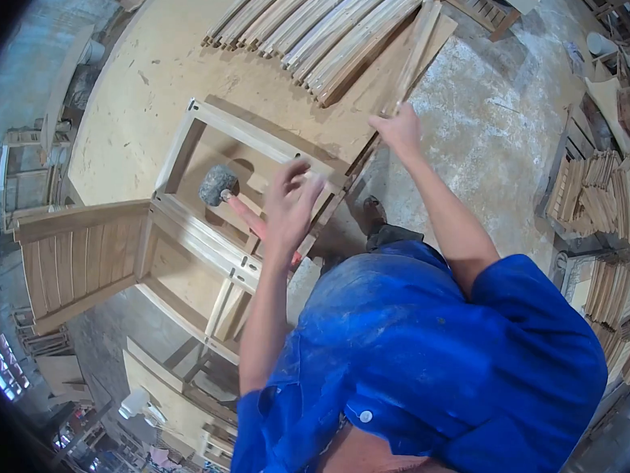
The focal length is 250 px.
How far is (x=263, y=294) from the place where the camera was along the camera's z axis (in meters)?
0.37

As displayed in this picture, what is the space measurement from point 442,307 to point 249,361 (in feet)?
1.04

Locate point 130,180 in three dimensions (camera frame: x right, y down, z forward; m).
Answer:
(-0.607, -0.171, 0.627)

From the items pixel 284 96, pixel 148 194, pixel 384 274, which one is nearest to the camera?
pixel 384 274

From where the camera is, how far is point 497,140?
3.610 feet

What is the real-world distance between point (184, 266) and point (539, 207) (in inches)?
74.88

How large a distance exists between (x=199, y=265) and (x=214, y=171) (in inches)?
11.15

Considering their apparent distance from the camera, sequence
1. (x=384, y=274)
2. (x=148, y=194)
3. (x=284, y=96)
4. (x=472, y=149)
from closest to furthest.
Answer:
1. (x=384, y=274)
2. (x=284, y=96)
3. (x=148, y=194)
4. (x=472, y=149)

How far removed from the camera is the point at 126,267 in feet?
1.94

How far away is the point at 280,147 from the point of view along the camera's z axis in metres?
0.50

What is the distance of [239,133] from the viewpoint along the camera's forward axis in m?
0.50

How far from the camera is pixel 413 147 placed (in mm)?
395

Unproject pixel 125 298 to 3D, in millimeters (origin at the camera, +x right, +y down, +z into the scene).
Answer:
(-1763, 583, 1741)

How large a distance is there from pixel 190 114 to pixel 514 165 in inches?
64.94

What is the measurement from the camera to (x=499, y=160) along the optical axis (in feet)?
3.70

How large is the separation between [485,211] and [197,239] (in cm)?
146.8

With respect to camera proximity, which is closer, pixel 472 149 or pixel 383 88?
pixel 383 88

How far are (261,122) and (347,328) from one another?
1.606ft

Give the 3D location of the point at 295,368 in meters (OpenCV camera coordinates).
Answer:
(-0.027, 0.168, 0.285)

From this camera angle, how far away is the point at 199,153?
57.9 cm

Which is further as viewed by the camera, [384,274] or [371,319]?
[384,274]

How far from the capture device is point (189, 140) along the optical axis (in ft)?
1.84

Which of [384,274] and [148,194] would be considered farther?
[148,194]
